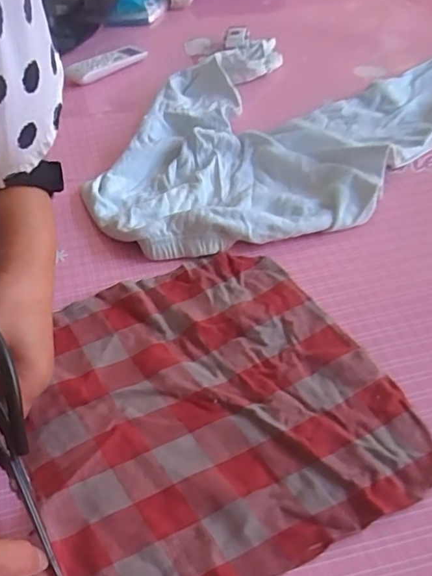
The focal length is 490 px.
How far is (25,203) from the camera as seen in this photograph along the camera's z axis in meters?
0.34

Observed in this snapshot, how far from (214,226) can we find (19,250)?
0.649ft

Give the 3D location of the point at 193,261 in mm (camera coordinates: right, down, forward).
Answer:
(-24, -24, 479)

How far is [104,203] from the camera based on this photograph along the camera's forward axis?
0.54 meters

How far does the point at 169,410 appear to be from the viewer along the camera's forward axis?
0.37 meters

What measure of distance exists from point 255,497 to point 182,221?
271 millimetres

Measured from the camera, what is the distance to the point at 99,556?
0.28 m

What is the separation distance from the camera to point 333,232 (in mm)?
516

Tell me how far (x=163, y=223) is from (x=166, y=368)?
16.0cm

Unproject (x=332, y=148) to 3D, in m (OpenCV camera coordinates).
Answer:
(0.124, -0.149, 0.586)

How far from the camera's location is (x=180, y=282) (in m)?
0.46

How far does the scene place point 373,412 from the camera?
1.245 feet

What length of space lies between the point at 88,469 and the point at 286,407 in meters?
0.16

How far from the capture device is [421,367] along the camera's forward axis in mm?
410

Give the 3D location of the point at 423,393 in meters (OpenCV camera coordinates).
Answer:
(0.159, 0.084, 0.395)

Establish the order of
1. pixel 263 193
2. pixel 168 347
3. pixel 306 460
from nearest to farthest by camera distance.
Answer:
pixel 306 460 < pixel 168 347 < pixel 263 193

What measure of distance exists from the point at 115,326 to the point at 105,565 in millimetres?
206

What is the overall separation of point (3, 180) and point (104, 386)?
171 millimetres

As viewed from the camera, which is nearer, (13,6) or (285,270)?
(13,6)

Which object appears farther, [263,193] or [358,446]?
[263,193]

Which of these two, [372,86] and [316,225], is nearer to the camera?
[316,225]

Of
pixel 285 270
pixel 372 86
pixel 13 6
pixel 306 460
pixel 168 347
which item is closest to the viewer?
pixel 13 6

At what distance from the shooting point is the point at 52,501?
305 millimetres
